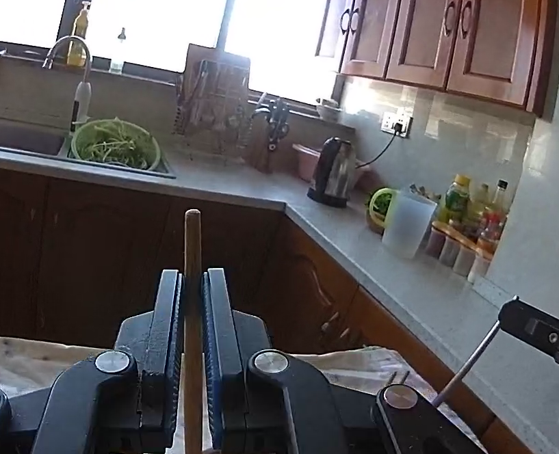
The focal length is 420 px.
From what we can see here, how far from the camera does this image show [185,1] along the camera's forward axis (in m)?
1.629

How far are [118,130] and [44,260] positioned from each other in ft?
1.713

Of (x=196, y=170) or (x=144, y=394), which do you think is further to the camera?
(x=196, y=170)

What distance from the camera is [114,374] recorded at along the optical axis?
7.4cm

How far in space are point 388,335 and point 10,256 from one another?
103.3 cm

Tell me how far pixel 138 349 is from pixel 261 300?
4.322 feet

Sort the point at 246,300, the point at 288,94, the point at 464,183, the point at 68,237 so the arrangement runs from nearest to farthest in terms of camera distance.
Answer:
the point at 68,237, the point at 464,183, the point at 246,300, the point at 288,94

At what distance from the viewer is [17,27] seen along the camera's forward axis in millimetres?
1384

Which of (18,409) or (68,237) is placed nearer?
(18,409)

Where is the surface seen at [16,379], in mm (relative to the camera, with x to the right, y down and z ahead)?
(-291, 189, 400)

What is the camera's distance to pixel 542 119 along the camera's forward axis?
86.5 centimetres

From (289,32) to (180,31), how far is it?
1.732 ft

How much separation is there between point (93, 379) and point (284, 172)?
1.680m

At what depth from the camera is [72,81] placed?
4.554 feet

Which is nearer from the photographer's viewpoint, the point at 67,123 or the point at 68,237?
the point at 68,237

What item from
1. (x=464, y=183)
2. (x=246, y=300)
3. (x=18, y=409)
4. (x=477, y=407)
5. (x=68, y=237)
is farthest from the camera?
(x=246, y=300)

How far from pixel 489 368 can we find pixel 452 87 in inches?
29.83

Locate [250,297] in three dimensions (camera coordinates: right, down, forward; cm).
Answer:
(-9.2, 23.6, 141.4)

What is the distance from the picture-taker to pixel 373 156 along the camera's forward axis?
1.813 meters

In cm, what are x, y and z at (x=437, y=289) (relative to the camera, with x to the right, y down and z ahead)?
(38.2, 15.5, 95.9)

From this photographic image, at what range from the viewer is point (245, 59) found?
1586 mm

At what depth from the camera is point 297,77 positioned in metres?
1.956

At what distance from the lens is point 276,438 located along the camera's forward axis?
0.241ft
